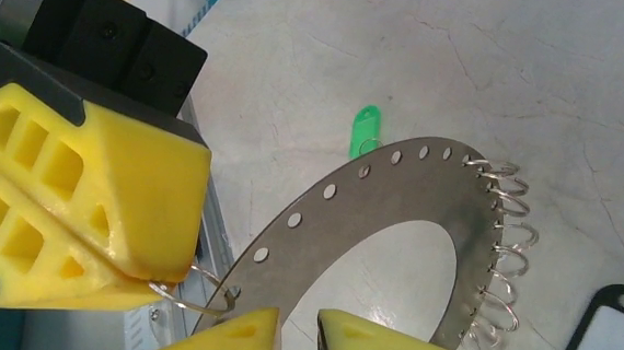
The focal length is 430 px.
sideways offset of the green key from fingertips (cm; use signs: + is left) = -4.8
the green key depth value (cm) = 30.2
